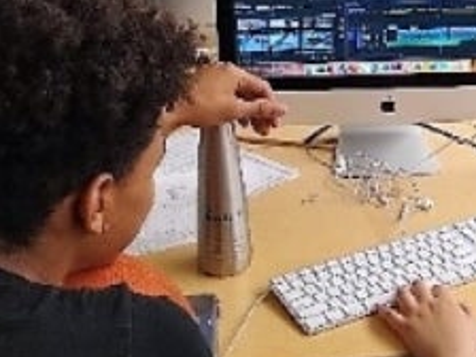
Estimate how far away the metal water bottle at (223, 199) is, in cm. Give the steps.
Edge pixels: (225, 123), (224, 277)
Actual size ≈ 19.8 cm
Size in the image = √((225 − 224)² + (277 − 123)²) = 154 px
Focal length ≈ 1100 px
Depth = focal length × actual size / size in the image = 1100 × 19.8 / 154 = 141.4 cm
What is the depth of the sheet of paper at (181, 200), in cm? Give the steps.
Edge pixels: (196, 129), (151, 253)
Actual size ≈ 20.1 cm
Size in the image = √((196 − 151)² + (253 − 129)²) = 132 px
Depth = focal length × actual size / size in the image = 1100 × 20.1 / 132 = 167.5 cm
